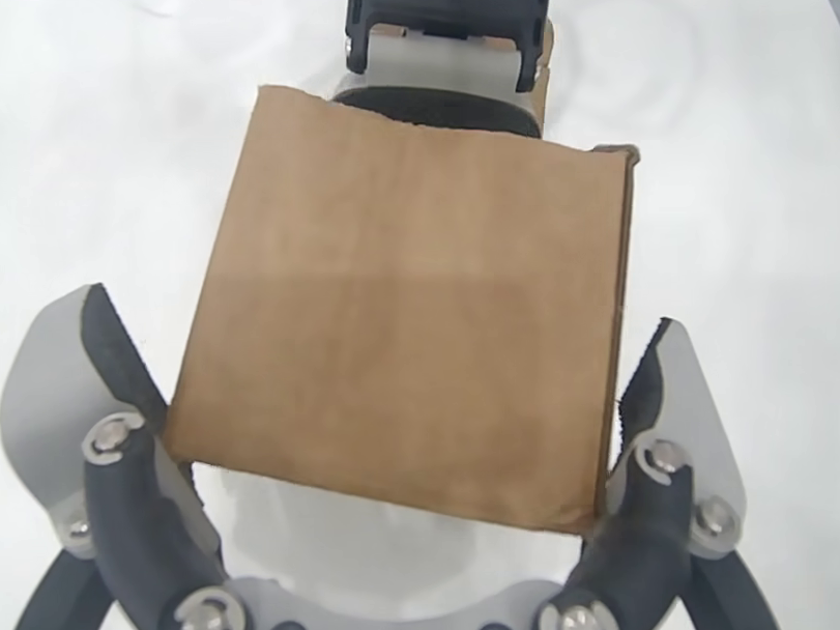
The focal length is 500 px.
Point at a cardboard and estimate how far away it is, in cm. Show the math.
Pixel: (407, 324)
Endpoints: (377, 498), (442, 129)
Size in pixels = sqrt((442 - 377)**2 + (498 - 129)**2) = 375 px
Physical size ~ 7.4 cm
Distance = focal length * physical size / size in pixels = 500 * 7.4 / 375 = 9.9 cm
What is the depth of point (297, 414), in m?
0.096
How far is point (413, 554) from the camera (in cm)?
15.6
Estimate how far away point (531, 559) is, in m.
0.156
